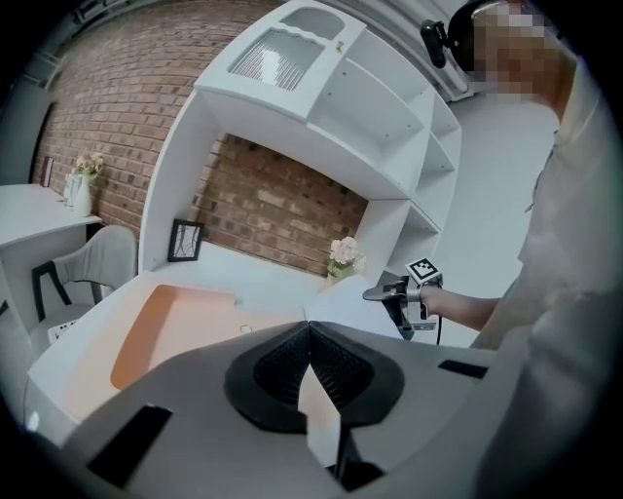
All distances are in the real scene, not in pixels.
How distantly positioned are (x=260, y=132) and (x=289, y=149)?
4.46 inches

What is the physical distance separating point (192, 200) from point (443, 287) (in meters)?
0.838

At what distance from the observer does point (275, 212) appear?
62.9 centimetres

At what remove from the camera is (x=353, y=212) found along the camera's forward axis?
2.380 ft

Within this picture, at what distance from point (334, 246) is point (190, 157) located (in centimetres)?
56.4

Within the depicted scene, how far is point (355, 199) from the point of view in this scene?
2.324ft

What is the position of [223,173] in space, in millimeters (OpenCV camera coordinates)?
(-353, -314, 525)

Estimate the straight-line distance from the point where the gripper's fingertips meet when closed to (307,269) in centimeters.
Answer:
63.1

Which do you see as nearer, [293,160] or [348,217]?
[293,160]

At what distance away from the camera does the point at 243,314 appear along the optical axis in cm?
36.3

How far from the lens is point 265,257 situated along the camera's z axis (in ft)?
2.191

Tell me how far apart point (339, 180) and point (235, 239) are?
20.09 inches

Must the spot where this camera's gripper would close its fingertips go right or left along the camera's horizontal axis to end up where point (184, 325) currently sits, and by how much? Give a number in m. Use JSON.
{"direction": "left", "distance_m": 0.272}

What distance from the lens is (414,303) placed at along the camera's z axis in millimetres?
267

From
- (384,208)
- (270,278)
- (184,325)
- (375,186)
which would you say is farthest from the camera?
(270,278)

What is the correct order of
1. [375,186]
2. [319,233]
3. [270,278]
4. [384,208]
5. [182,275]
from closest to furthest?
[182,275]
[375,186]
[384,208]
[270,278]
[319,233]

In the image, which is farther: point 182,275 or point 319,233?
point 319,233

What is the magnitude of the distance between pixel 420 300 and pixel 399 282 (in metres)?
0.064

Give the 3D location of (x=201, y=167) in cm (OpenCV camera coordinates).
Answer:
(-38.4, -29.5, 41.8)

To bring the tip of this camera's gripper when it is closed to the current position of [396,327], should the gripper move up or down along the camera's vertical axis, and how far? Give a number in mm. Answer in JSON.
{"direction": "down", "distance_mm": 131}

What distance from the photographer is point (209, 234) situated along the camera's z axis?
57.2 cm

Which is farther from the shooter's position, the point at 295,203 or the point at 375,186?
the point at 295,203

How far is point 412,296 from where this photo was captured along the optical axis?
10.62 inches

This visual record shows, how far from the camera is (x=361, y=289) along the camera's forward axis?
0.380 m

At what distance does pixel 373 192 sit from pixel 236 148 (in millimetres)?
592

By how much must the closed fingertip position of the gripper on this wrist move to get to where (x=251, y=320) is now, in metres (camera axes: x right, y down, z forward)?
(-0.158, 0.136, 0.245)

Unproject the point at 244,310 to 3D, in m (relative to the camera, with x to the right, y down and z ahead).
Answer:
(-0.179, 0.174, 0.380)
